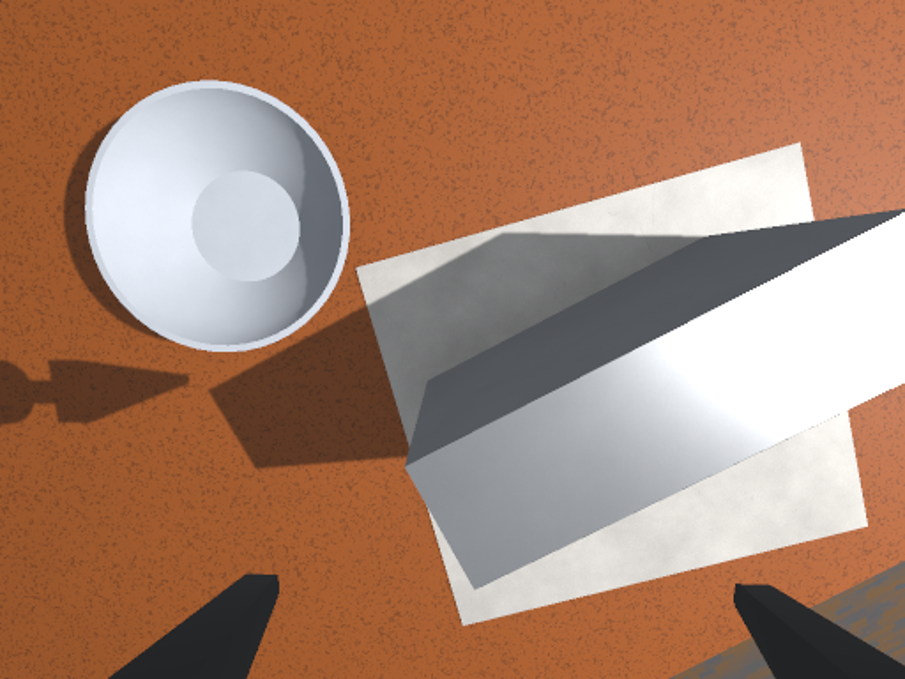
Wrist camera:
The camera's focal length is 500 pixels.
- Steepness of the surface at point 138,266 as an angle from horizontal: 48°
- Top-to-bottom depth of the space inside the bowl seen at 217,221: 39 mm
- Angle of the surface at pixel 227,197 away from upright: 90°
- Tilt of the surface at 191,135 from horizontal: 45°
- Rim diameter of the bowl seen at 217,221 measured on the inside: 143 mm
